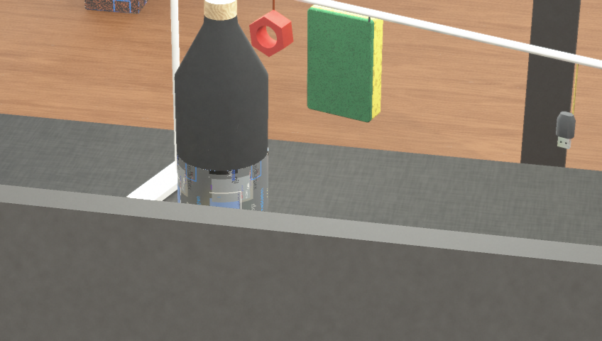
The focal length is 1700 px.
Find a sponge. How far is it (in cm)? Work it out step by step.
Position in the image: (343, 63)
Opposite edges: (307, 62), (381, 64)
Apparent span = sqrt((381 - 307)**2 + (64 - 62)**2) = 74 px
Actual span ~ 7.7 cm
Depth = focal length * actual span / apparent span = 1700 * 7.7 / 74 = 176.9 cm
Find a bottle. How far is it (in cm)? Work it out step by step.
Position in the image: (222, 116)
Opposite edges: (175, 105), (267, 105)
Apparent span = 267 - 175 = 92 px
Actual span ~ 8.6 cm
Depth = focal length * actual span / apparent span = 1700 * 8.6 / 92 = 158.9 cm
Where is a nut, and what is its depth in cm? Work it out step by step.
Position in the image: (263, 37)
Opposite edges: (261, 17), (280, 49)
Apparent span = sqrt((280 - 261)**2 + (49 - 17)**2) = 37 px
Actual span ~ 3.8 cm
Depth = focal length * actual span / apparent span = 1700 * 3.8 / 37 = 174.6 cm
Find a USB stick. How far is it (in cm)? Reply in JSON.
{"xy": [565, 129], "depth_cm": 161.8}
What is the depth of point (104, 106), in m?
3.639
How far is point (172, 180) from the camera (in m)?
1.872
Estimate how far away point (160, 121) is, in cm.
357.8
